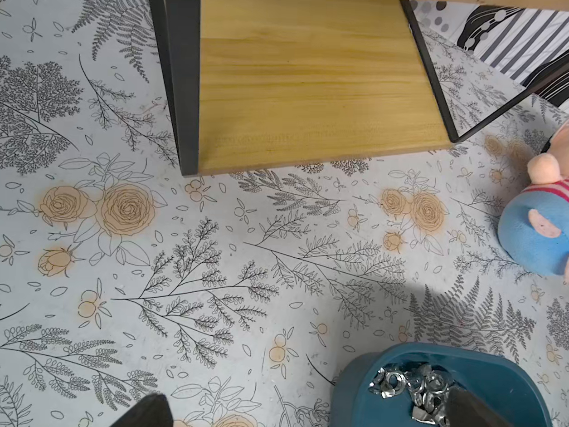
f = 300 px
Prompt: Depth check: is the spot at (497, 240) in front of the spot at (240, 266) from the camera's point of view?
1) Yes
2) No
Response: 2

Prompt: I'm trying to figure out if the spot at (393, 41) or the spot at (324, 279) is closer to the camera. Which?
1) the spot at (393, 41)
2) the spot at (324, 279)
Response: 2

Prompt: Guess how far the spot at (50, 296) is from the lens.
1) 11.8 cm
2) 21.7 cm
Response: 2

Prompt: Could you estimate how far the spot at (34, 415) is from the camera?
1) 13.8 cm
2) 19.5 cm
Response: 2

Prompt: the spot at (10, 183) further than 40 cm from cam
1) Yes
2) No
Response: 2

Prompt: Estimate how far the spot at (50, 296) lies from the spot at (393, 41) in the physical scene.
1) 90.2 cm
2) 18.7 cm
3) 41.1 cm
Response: 3

